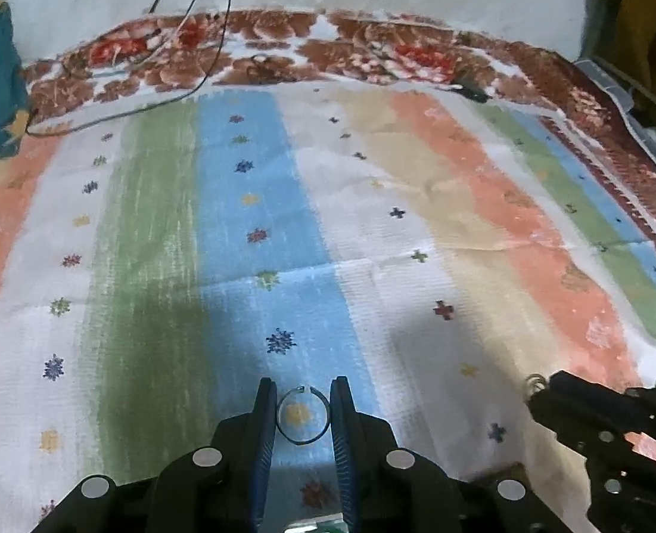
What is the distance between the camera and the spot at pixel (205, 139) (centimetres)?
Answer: around 44.2 centimetres
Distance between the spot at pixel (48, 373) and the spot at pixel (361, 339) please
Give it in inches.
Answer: around 10.0 inches
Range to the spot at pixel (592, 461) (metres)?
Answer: around 0.105 metres
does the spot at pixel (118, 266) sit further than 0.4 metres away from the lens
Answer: no
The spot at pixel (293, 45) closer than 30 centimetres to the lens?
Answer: no
